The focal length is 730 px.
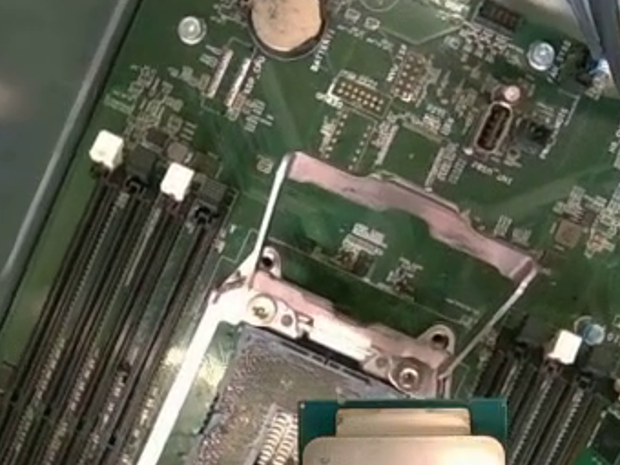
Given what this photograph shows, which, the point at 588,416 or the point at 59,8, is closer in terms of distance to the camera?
the point at 59,8

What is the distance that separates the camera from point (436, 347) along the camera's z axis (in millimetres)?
209

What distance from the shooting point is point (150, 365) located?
215 mm

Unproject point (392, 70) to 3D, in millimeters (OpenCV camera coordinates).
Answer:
(24, -47, 210)

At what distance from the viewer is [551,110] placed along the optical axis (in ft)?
0.684

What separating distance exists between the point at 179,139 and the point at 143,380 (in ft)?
0.234

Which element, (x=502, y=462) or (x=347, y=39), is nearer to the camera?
(x=502, y=462)

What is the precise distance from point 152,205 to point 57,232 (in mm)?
29

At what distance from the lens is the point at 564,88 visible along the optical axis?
0.682 feet

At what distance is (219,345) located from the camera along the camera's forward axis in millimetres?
214

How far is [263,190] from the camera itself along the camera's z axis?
21.3cm

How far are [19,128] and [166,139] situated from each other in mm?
43

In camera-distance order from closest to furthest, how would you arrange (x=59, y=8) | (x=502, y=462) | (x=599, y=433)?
(x=502, y=462) < (x=59, y=8) < (x=599, y=433)

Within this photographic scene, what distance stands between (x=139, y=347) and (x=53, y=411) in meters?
0.031

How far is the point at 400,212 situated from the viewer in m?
0.214

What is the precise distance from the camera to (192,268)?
8.33 inches

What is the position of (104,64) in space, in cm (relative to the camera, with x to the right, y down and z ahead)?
(-5.8, -4.8, 21.1)

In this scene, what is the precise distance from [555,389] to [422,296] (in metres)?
0.047

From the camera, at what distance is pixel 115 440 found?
21.5cm

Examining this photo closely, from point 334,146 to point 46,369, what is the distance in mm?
107

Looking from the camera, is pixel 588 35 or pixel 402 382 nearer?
pixel 588 35

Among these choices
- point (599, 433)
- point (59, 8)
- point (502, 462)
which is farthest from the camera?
point (599, 433)

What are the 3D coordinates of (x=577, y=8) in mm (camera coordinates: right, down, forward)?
(60, -51, 160)
